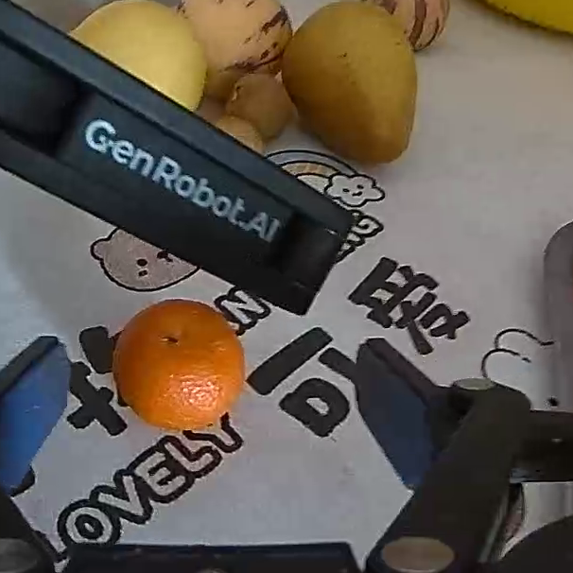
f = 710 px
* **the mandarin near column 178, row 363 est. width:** 33 mm
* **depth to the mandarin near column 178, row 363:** 165 mm
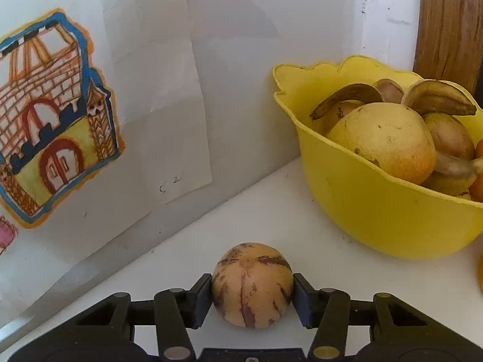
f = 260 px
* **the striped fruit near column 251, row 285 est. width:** 42 mm
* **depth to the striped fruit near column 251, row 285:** 123 mm
